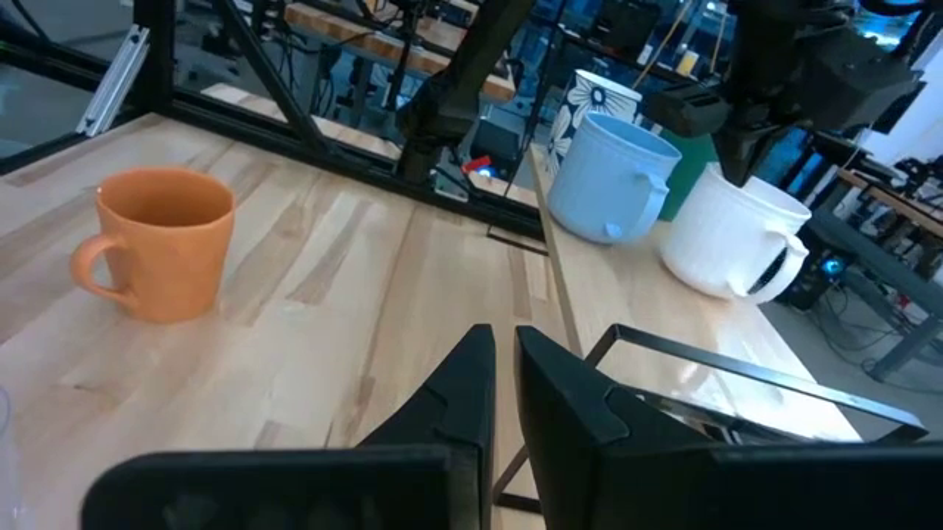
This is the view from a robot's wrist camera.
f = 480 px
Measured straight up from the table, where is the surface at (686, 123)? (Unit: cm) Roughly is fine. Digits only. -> 27
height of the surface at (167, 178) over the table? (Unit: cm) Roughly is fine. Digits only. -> 9
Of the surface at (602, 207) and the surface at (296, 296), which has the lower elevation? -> surface at (296, 296)
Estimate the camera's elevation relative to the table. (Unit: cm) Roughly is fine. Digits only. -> 31
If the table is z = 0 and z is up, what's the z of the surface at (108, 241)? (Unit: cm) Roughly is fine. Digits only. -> 8
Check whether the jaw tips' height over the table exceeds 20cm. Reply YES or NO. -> YES
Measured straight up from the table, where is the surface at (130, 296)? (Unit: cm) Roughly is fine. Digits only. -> 3
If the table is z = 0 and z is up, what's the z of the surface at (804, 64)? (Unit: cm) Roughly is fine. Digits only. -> 32
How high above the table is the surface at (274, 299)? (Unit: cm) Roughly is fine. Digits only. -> 0
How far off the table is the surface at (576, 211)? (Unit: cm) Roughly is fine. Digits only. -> 17
